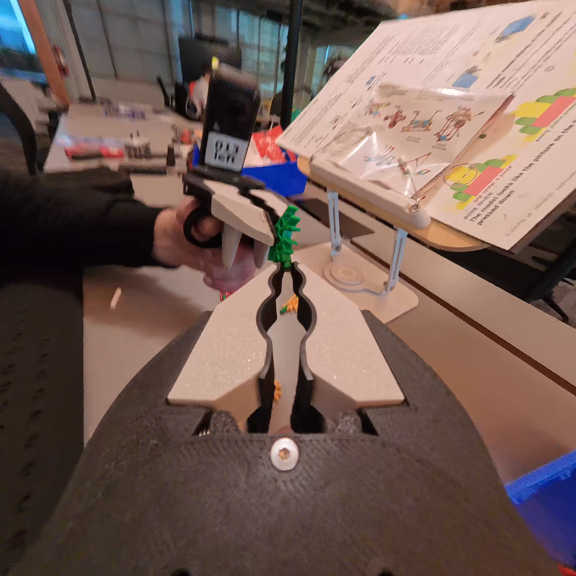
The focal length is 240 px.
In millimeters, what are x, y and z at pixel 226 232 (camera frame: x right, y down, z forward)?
(-50, -45, 195)

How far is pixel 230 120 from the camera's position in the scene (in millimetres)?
226

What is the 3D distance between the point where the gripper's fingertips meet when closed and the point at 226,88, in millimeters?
174

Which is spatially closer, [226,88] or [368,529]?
[368,529]

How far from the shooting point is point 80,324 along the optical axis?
296 mm

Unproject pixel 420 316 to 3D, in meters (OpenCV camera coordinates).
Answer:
(0.215, 0.047, 0.391)

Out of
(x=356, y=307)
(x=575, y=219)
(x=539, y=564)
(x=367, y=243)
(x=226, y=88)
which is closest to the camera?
(x=539, y=564)

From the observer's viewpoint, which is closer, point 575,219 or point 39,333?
point 39,333

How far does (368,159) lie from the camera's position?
1.081ft

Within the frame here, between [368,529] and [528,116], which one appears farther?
[528,116]

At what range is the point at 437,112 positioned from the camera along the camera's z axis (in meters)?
0.29

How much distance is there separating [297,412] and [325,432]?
0.03 meters

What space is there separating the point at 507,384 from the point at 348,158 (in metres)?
0.37

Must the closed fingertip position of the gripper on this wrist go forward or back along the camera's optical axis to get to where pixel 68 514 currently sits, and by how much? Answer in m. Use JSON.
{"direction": "back", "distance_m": 0.108}

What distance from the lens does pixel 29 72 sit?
12.744 feet

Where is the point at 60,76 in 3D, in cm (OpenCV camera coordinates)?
(-313.4, -292.3, 333.2)

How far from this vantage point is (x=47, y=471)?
0.585ft

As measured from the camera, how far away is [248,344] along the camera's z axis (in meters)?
0.08

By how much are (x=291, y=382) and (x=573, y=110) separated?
38.1 centimetres

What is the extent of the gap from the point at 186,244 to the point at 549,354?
53.5cm

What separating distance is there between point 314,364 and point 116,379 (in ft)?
0.89

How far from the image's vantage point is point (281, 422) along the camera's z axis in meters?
0.24

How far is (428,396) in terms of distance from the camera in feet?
0.21

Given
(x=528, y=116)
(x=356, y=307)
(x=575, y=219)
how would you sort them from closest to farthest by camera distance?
(x=356, y=307) → (x=528, y=116) → (x=575, y=219)

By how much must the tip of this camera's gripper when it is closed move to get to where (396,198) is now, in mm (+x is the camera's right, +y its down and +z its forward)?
(120, -85, 116)

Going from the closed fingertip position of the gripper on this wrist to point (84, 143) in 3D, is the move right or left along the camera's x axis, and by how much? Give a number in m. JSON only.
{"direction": "left", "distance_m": 0.811}

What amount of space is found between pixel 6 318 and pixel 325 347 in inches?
15.11
